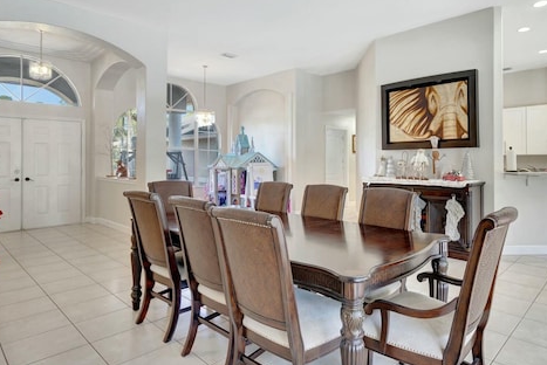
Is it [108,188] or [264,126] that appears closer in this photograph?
[108,188]

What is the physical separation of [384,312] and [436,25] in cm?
410

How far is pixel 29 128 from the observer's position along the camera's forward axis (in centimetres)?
628

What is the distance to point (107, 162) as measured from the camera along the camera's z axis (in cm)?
697

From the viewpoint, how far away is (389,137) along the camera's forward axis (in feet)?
16.0

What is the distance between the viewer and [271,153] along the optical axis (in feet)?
25.0

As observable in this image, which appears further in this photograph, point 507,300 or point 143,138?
point 143,138

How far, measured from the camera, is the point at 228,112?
849 centimetres

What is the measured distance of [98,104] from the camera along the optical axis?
671 centimetres

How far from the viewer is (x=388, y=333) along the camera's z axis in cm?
156

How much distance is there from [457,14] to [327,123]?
3801 mm

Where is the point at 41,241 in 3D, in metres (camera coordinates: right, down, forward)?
(-3.21, 0.81, 5.48)

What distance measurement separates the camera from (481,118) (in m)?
3.97

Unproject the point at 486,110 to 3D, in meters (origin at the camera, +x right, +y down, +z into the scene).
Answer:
(2.48, -0.84, 3.91)

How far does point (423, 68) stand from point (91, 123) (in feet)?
18.7

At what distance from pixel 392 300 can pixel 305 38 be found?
424 cm

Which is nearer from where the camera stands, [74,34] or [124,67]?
[74,34]

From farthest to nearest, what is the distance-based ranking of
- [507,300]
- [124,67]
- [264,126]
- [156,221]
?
1. [264,126]
2. [124,67]
3. [507,300]
4. [156,221]

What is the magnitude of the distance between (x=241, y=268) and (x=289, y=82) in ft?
19.1

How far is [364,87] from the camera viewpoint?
19.0 ft

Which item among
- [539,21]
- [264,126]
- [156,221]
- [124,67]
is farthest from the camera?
[264,126]

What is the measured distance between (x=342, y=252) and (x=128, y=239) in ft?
14.4

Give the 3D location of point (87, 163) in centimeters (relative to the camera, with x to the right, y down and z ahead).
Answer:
(-330, -37, 684)
